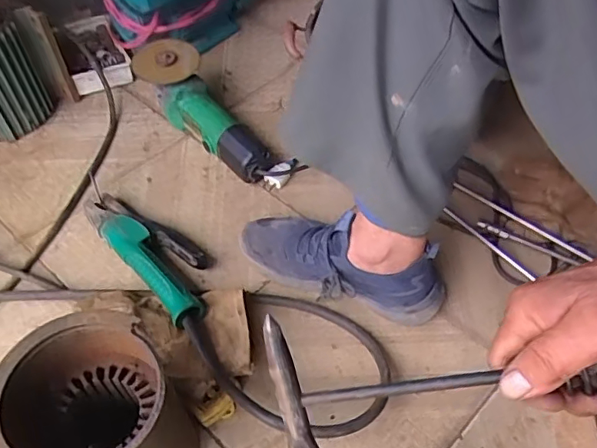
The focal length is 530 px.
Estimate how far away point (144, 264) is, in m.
0.660
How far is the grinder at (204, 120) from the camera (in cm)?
79.5
